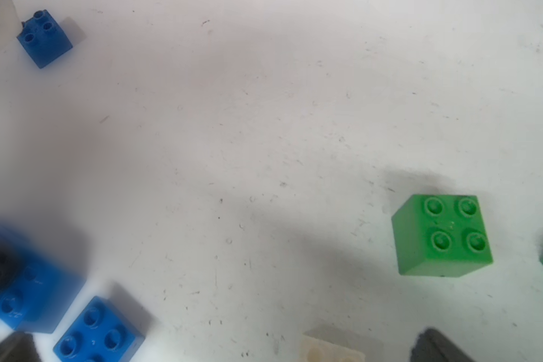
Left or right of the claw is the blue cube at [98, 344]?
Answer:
Left.
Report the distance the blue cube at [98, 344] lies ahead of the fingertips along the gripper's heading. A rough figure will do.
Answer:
0.07 m.
